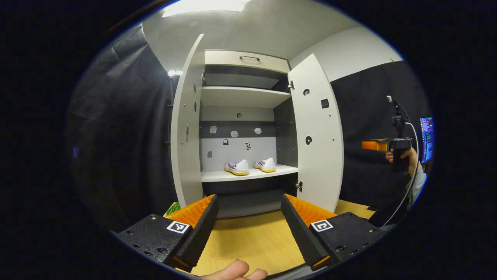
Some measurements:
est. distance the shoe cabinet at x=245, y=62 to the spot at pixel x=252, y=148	0.589 m.
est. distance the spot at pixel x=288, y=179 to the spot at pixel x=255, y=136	0.373 m.
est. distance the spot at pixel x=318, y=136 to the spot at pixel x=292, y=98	0.285 m.
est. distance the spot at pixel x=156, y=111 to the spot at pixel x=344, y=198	1.713 m.
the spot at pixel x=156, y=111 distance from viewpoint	0.752 m.
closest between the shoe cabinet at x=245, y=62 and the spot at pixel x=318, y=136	The spot at pixel x=318, y=136.
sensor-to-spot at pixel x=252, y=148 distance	0.797 m.
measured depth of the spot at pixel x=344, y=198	0.686 m.
